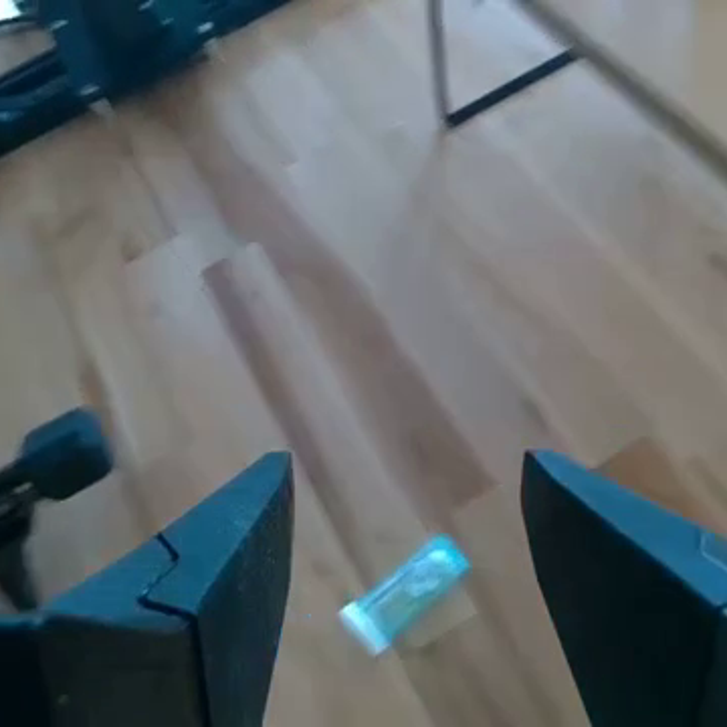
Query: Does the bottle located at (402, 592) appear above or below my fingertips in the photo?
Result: Below.
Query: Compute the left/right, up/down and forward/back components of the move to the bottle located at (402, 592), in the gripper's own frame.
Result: Right: 1.2 cm, then down: 16.9 cm, then forward: 17.5 cm.
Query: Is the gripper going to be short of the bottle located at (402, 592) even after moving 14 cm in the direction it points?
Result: Yes.
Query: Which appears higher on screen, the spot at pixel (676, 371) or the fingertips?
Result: The spot at pixel (676, 371).
